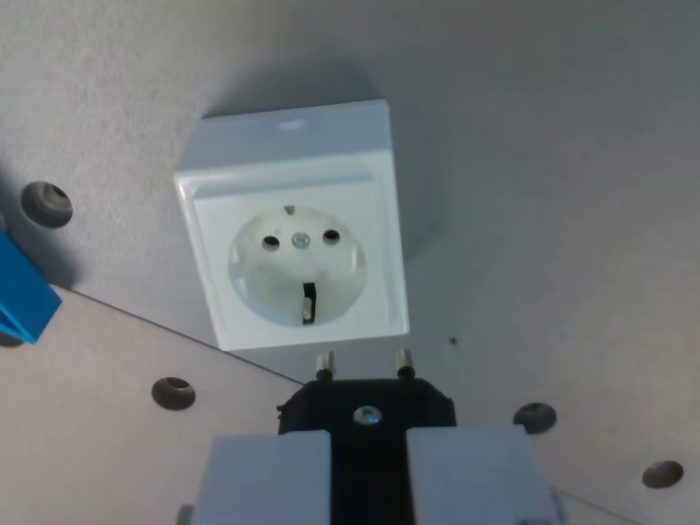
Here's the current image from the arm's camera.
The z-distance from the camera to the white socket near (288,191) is 18.0cm.
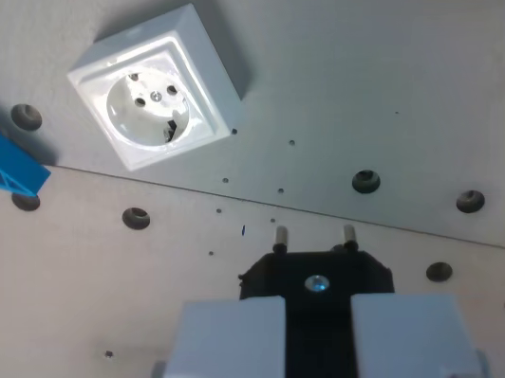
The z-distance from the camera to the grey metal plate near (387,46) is 32.8cm.
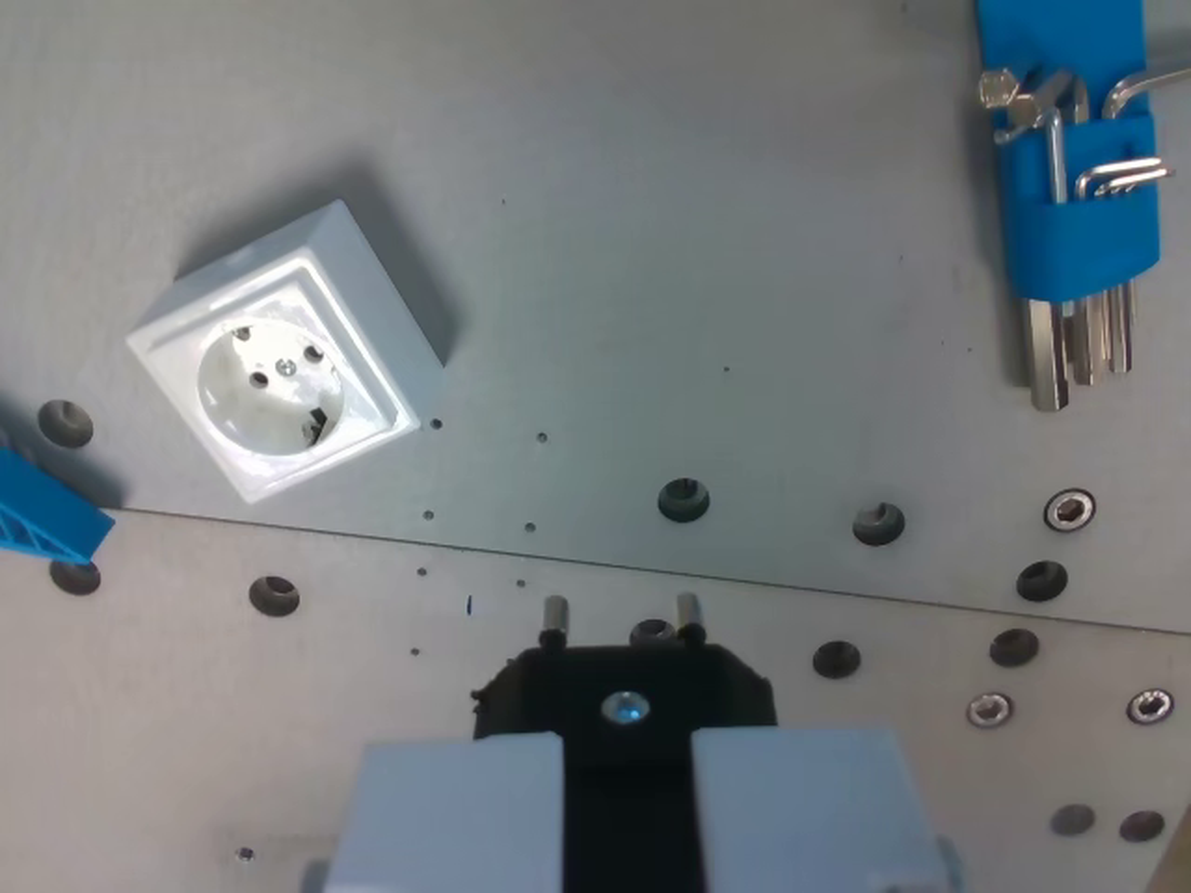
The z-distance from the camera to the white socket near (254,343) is 32.8cm.
